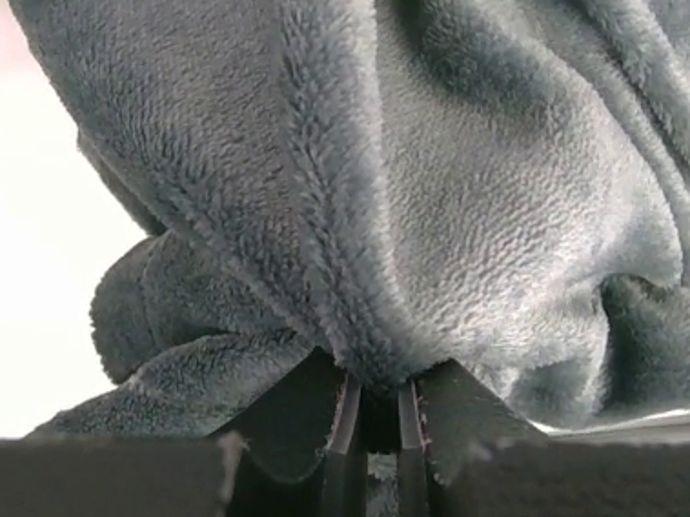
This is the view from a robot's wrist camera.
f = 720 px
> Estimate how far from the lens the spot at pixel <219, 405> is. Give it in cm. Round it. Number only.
12
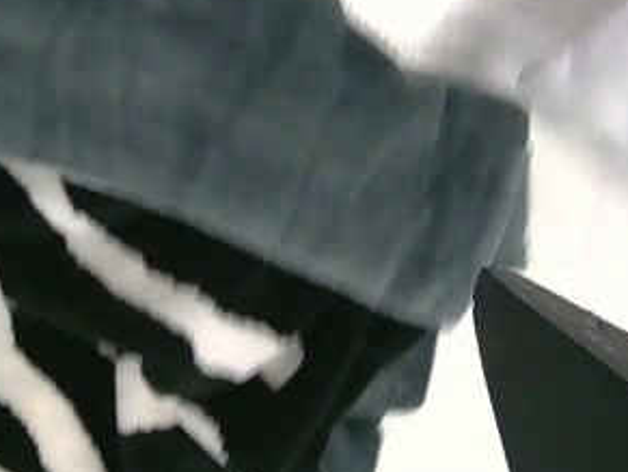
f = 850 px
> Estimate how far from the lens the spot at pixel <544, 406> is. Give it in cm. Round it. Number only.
12
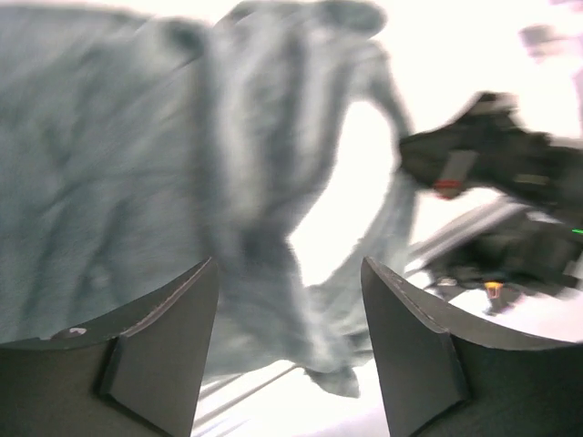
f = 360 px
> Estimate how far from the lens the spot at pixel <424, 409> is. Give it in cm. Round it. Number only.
8
